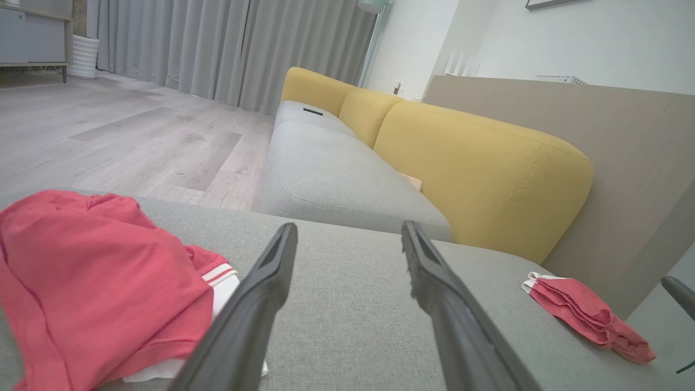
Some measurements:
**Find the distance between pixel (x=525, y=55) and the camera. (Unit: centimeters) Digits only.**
146.6

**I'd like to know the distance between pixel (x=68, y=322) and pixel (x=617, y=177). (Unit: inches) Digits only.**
45.3

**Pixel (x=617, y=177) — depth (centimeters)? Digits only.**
74.5

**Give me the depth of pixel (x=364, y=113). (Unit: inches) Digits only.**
79.8

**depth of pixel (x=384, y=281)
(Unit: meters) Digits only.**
0.367

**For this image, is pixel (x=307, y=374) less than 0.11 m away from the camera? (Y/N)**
N

